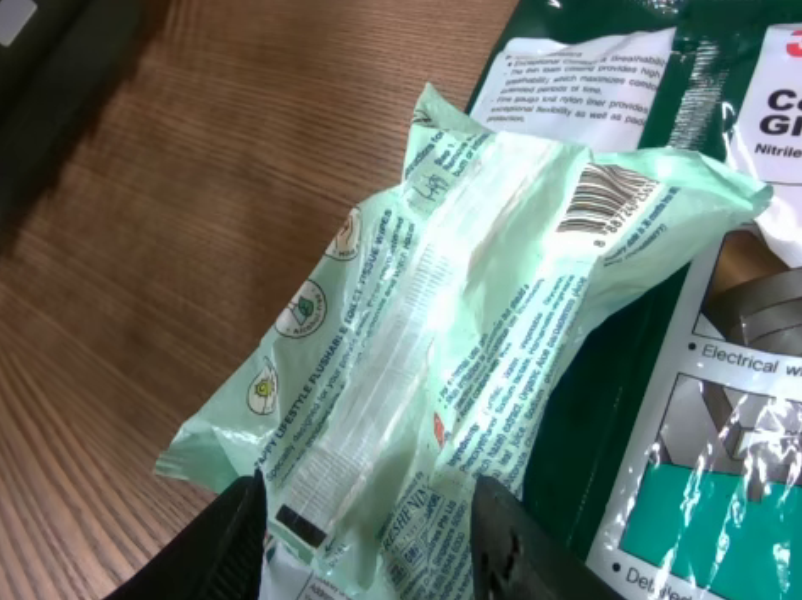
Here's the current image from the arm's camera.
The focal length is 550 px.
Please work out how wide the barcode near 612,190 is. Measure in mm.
11 millimetres.
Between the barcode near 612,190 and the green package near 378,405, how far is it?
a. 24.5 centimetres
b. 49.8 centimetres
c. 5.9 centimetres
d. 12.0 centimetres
c
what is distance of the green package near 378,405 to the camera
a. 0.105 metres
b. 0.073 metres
a
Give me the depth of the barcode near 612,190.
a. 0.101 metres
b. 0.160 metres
a
